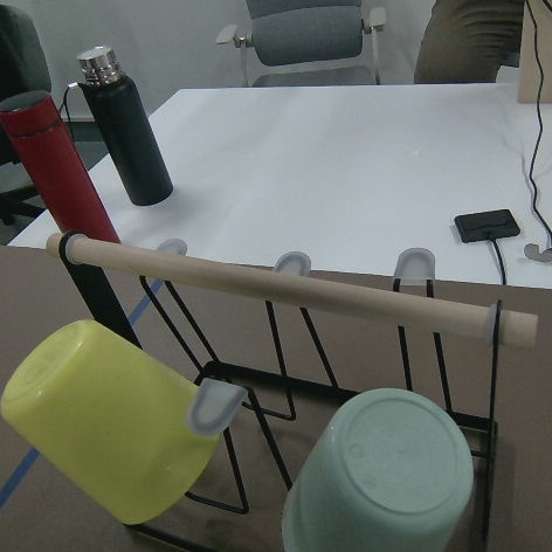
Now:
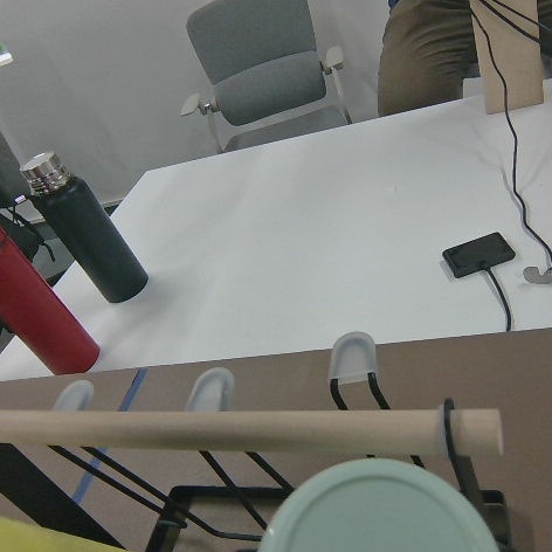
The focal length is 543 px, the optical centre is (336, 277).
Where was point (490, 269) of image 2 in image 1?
[495, 240]
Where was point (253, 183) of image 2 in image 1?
[284, 121]
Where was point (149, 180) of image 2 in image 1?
[182, 98]
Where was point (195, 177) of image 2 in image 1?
[228, 104]
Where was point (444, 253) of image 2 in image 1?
[456, 218]
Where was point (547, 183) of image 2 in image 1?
out of view
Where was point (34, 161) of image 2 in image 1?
[91, 53]
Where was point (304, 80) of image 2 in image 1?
[343, 34]
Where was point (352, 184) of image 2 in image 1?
[380, 140]
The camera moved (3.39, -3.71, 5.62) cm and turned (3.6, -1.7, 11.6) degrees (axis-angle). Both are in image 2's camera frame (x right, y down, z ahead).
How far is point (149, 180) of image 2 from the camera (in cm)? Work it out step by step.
Match in image 1: (182, 98)
Lens distortion: small
With the camera's turn undone = (182, 98) rotated by (-3.6, 1.7, -11.6) degrees = (173, 168)
Shift in x = 173 − 149 = 24 px
Pixels from centre = 173 − 336 = -163 px
Depth = (focal length × move right − pixels from centre × move ahead) ÷ shift = (543 × 3.39 − (-163) × 5.62) ÷ 24 = (1840.77 − (-916.06)) ÷ 24 = 2756.83 ÷ 24 = 114.9 cm
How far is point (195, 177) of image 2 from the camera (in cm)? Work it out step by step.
Match in image 1: (228, 104)
Lens distortion: small
With the camera's turn undone = (228, 104) rotated by (-3.6, 1.7, -11.6) degrees = (218, 164)
Shift in x = 218 − 195 = 23 px
Pixels from centre = 218 − 336 = -118 px
Depth = (focal length × move right − pixels from centre × move ahead) ÷ shift = (543 × 3.39 − (-118) × 5.62) ÷ 23 = (1840.77 − (-663.16)) ÷ 23 = 2503.93 ÷ 23 = 108.9 cm
